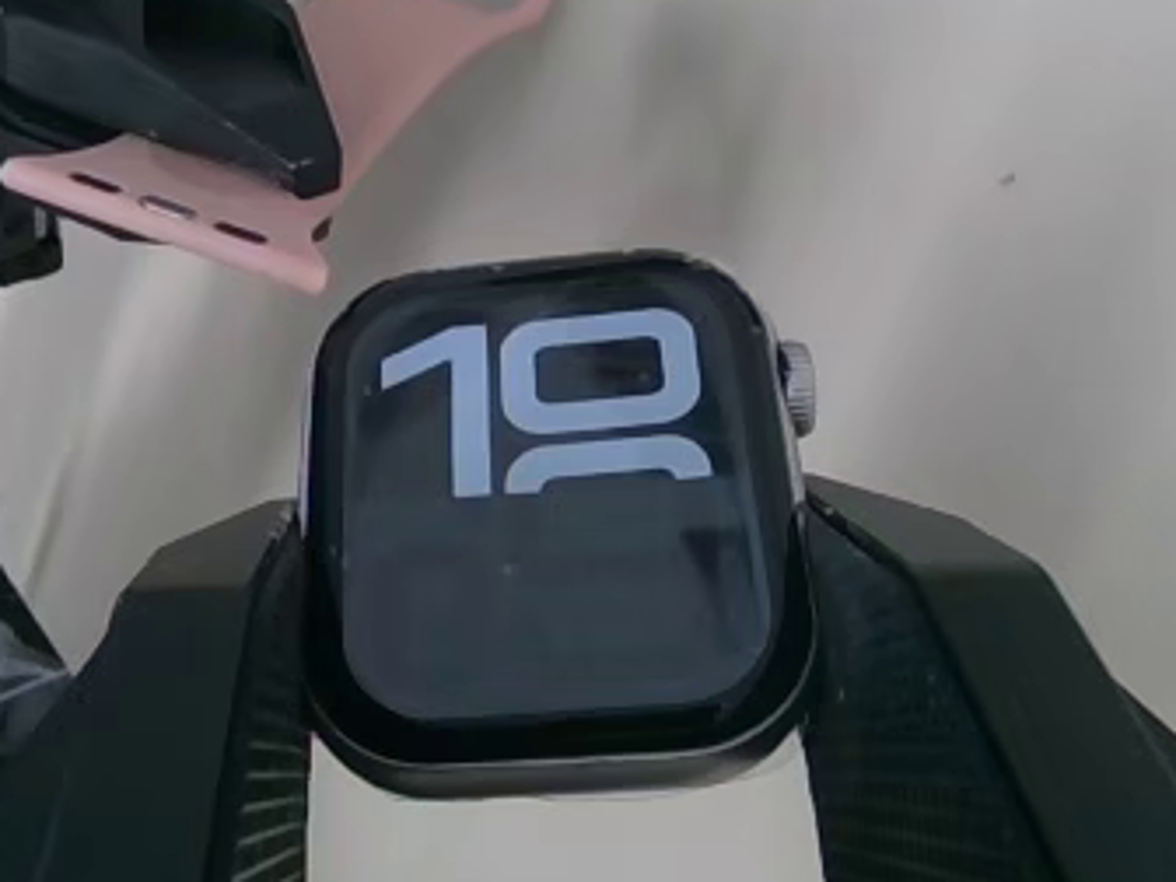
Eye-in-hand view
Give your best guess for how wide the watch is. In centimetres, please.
3 centimeters
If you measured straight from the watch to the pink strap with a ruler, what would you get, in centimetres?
7 centimeters
